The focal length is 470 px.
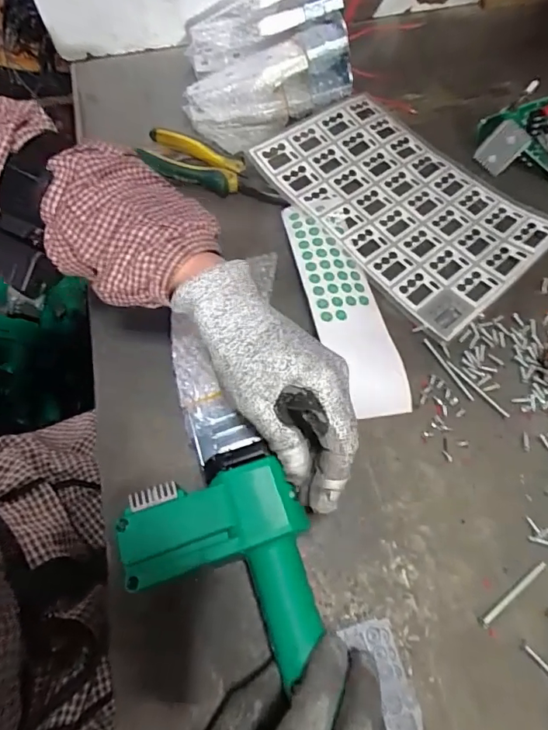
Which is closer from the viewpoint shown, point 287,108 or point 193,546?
point 193,546

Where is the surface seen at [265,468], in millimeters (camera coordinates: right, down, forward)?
(-5, 67, 308)

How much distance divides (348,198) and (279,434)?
0.879 ft

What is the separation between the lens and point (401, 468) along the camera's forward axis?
1.174 feet

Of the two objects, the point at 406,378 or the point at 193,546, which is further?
the point at 406,378

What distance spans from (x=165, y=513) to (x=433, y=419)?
21.2cm

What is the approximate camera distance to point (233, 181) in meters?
0.451

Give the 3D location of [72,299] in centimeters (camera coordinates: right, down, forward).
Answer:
(-41.8, -13.7, 96.6)

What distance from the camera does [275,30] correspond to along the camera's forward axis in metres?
0.506

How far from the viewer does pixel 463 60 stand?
0.552 meters

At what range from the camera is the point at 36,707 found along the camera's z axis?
0.401 meters

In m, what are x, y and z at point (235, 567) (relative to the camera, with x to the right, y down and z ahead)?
(-0.027, 0.140, 0.334)

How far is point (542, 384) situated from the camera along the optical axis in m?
0.376

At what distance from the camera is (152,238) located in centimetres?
28.7

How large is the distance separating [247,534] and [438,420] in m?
0.174

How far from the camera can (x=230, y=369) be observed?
0.286 metres

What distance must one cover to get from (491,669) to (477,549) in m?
0.070

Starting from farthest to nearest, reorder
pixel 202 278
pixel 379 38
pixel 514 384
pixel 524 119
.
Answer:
pixel 379 38 > pixel 524 119 > pixel 514 384 > pixel 202 278

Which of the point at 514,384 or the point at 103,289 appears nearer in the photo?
the point at 103,289

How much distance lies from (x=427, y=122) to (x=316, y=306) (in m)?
0.280

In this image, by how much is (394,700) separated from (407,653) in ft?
0.088

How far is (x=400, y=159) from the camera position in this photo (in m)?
0.473

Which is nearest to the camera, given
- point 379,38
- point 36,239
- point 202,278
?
point 202,278
